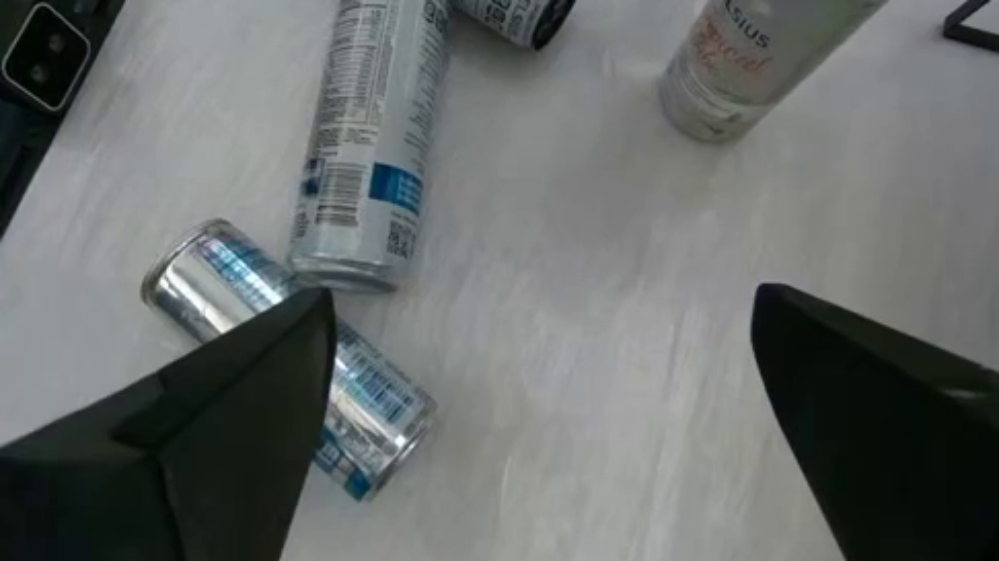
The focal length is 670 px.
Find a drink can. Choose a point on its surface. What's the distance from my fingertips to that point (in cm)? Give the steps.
Where the fingertips would meet: pixel (541, 331), depth ≈ 10.9 cm
Drink can: pixel (368, 148), depth ≈ 30.3 cm
Ahead = object depth - fingertip depth = 30.3 - 10.9 = 19.4 cm
Right of the fingertips ≈ -5.9 cm
Down from the fingertips ≈ -5.0 cm
Total distance = √(ahead² + right² + down²) = √(19.4² + (-5.9)² + (-5.0)²) = 20.9 cm
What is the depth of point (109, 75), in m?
0.367
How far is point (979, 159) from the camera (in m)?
0.366
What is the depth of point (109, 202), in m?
0.348
